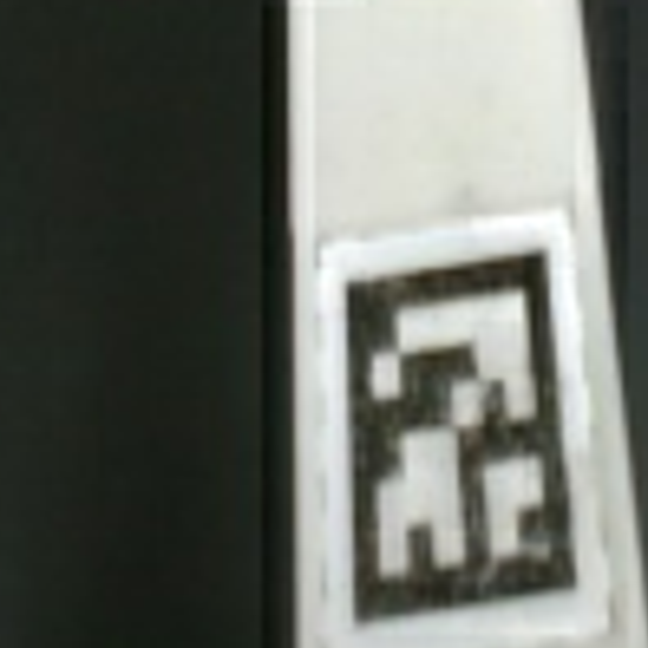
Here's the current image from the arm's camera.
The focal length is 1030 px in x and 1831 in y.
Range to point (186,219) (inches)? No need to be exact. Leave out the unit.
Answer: 9
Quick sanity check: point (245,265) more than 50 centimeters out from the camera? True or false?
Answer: False
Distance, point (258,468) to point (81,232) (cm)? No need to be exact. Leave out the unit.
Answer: 5
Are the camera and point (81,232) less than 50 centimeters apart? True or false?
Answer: True
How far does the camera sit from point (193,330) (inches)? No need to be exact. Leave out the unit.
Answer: 9
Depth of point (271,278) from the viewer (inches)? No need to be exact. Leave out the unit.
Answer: 9
